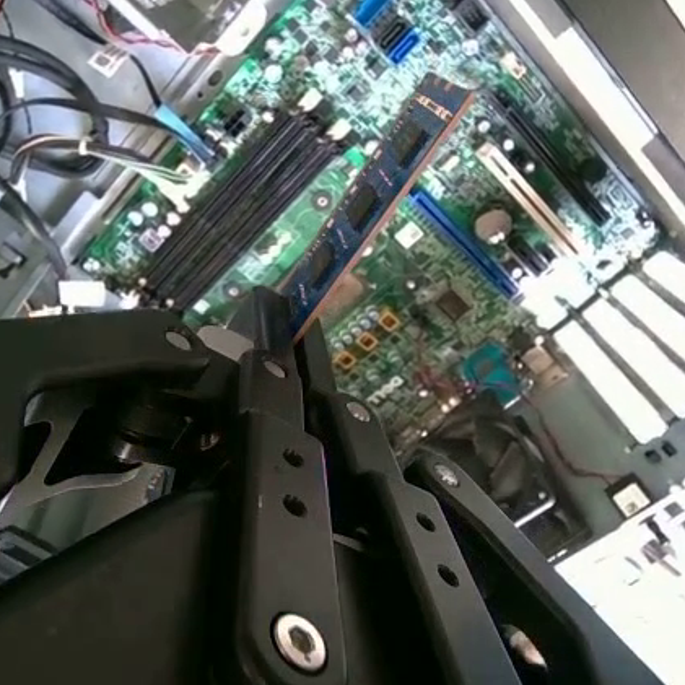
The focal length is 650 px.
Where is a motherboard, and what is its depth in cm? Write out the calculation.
Pixel: (521, 220)
Endpoints: (230, 80), (520, 349)
Apparent span = √((520 − 230)² + (349 − 80)²) = 396 px
Physical span ≈ 23.3 cm
Depth = focal length × physical span ÷ apparent span = 650 × 23.3 ÷ 396 = 38.2 cm
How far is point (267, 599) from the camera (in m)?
0.07
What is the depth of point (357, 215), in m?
0.14
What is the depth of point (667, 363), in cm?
32.1
